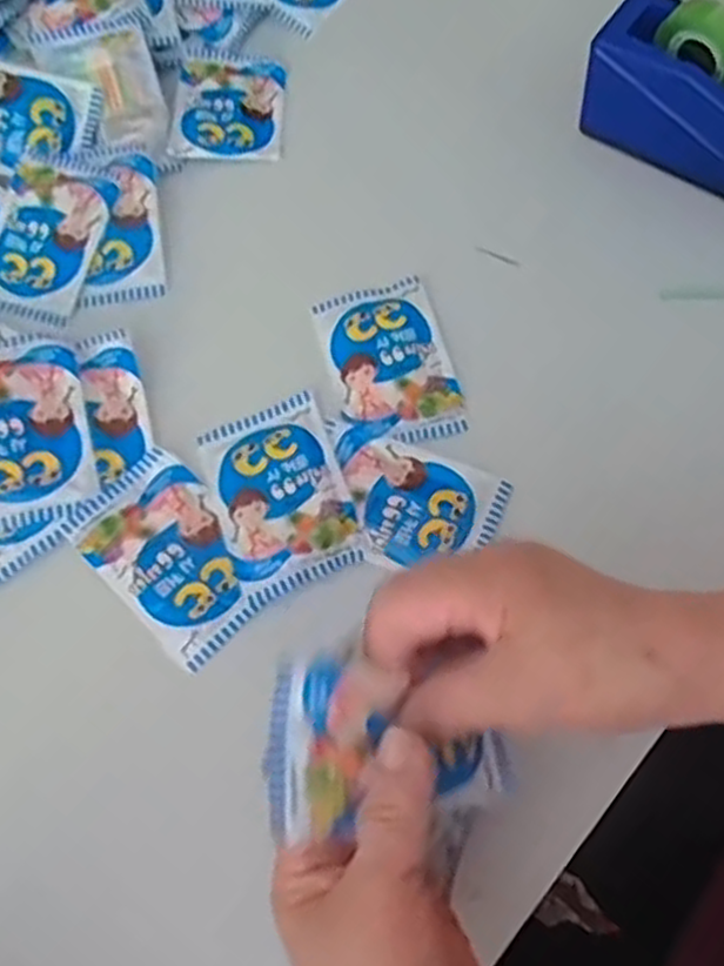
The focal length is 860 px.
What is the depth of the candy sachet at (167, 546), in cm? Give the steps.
Edge pixels: (112, 485), (240, 627)
Actual size ≈ 9.3 cm
Size in pixels = √((240 − 112)² + (627 − 485)²) = 191 px
Distance = focal length × actual size ÷ size in pixels = 860 × 9.3 ÷ 191 = 41.9 cm
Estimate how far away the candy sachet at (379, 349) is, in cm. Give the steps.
Edge pixels: (366, 289), (413, 441)
Actual size ≈ 8.6 cm
Size in pixels = √((413 − 366)² + (441 − 289)²) = 159 px
Distance = focal length × actual size ÷ size in pixels = 860 × 8.6 ÷ 159 = 46.5 cm
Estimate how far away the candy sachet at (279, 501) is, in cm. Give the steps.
Edge pixels: (250, 415), (311, 580)
Actual size ≈ 8.8 cm
Size in pixels = √((311 − 250)² + (580 − 415)²) = 176 px
Distance = focal length × actual size ÷ size in pixels = 860 × 8.8 ÷ 176 = 43.0 cm
